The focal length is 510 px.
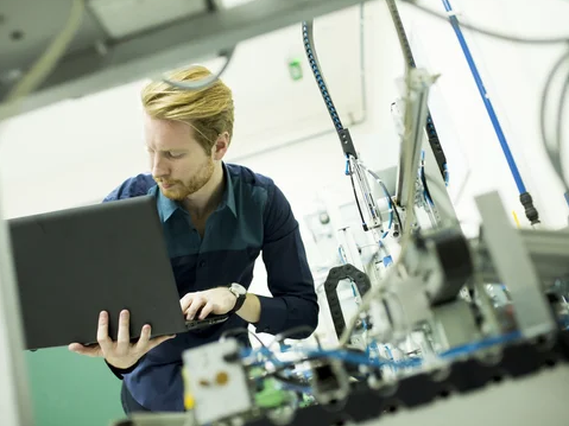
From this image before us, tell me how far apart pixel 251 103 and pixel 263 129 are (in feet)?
1.49

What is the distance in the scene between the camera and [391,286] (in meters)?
0.68

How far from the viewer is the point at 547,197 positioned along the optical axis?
1553mm

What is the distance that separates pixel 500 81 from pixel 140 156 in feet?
11.0

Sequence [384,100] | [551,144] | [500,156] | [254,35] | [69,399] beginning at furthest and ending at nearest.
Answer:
[384,100], [69,399], [500,156], [551,144], [254,35]

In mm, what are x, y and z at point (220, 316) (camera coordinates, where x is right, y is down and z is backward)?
(-165, 265, -1295)

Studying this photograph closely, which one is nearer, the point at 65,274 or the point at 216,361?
the point at 216,361

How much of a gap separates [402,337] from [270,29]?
0.49 metres

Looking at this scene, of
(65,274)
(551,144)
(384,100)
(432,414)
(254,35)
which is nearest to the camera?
(432,414)

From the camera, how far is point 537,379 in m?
0.56

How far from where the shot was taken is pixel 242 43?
2.52 feet

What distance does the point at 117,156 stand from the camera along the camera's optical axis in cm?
431

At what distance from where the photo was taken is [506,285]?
618 millimetres

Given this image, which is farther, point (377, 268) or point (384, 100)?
point (384, 100)

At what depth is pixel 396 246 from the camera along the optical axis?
1085 millimetres

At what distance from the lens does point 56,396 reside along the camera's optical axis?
3454 millimetres

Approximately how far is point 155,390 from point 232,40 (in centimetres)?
102

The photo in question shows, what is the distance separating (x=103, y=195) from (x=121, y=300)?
377cm

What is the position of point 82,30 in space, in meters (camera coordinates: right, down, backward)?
(-0.29, -0.26, -0.71)

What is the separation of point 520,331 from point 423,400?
15 cm

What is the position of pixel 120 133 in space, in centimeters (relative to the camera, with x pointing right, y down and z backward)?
(-130, -63, -397)

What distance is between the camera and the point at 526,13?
146cm
